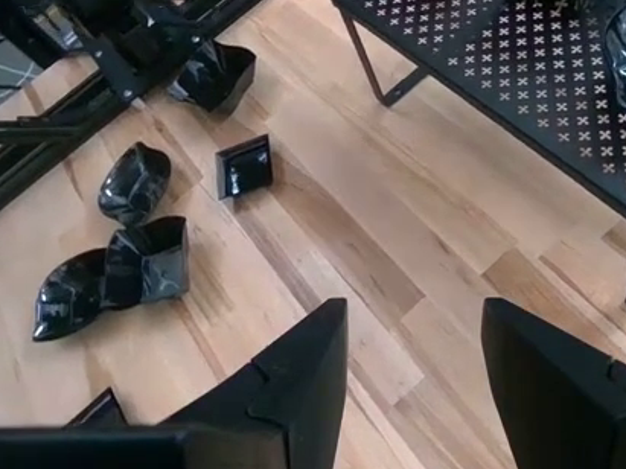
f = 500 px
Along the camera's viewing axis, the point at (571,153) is 0.269 meters out.
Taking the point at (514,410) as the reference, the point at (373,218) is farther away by 0.374 meters.
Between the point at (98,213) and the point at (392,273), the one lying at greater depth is the point at (98,213).
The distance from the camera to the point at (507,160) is 0.430 meters.
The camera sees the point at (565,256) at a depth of 0.376 meters.
